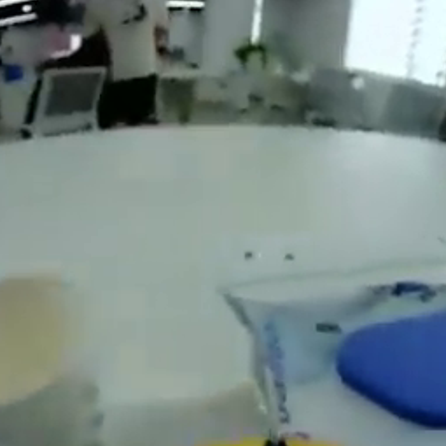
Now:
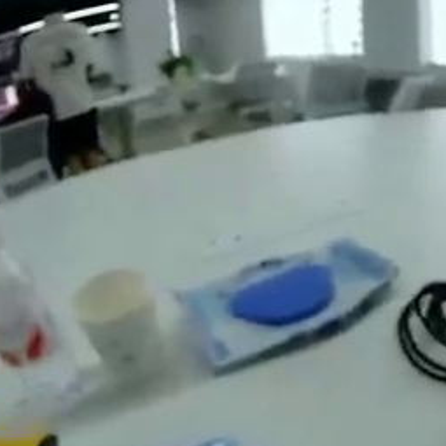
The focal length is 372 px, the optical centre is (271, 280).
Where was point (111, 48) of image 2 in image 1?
[190, 25]
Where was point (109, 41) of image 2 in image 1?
[190, 18]
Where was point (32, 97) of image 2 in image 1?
[94, 47]
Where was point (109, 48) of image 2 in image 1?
[189, 25]
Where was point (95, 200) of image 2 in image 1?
[114, 160]
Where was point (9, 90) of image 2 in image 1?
[75, 37]
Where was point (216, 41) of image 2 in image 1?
[297, 40]
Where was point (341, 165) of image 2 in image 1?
[430, 191]
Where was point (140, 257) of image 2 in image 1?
[136, 250]
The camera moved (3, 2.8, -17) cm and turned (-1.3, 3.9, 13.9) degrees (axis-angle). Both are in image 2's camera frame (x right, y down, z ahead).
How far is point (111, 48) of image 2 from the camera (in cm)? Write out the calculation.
Same point in image 1: (190, 25)
Lens distortion: too large to triangulate
Depth ≈ 441.0 cm
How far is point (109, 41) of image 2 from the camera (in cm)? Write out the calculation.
Same point in image 1: (190, 18)
Lens distortion: too large to triangulate
Depth ≈ 435.0 cm
